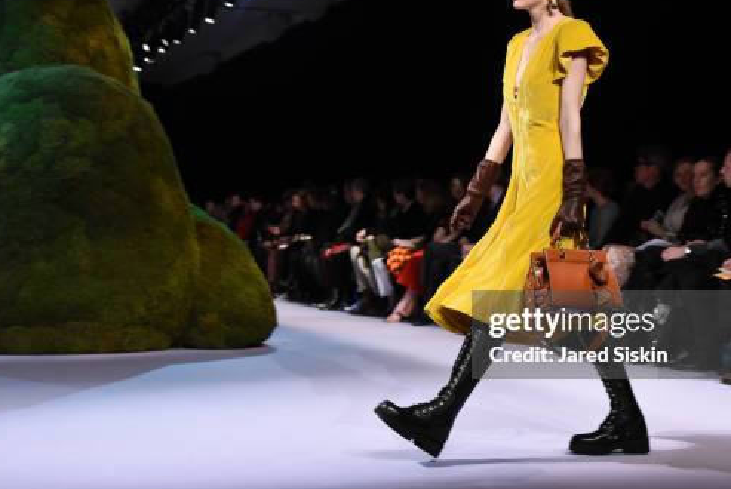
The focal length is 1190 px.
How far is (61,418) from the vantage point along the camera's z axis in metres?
4.02

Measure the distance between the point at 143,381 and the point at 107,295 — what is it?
3.03 ft

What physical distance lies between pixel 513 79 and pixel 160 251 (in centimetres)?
306

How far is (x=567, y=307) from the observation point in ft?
10.3

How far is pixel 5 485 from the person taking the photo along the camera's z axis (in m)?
2.89

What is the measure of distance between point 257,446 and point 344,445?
0.84 ft

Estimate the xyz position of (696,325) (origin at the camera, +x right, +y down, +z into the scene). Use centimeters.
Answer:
(160, 39, 577)

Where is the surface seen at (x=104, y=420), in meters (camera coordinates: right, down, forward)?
(-0.87, 0.58, 3.99)

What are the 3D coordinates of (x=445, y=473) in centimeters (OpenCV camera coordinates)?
(21, 59, 307)

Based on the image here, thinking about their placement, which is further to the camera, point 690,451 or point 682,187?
point 682,187

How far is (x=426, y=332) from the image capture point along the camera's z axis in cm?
801

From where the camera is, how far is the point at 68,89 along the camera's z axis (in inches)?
242

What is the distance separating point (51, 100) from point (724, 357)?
3.55 m

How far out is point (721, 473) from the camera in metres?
3.13

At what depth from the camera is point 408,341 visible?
7.25 meters

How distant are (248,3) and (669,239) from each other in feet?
28.8

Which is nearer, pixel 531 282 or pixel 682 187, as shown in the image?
pixel 531 282

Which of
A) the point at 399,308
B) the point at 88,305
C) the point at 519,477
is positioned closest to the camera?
the point at 519,477

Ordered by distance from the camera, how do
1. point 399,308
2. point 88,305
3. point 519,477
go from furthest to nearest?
point 399,308, point 88,305, point 519,477

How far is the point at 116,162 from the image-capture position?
607cm

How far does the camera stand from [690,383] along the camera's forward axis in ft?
17.3

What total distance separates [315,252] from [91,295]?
5.41 meters

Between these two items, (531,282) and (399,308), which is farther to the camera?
(399,308)
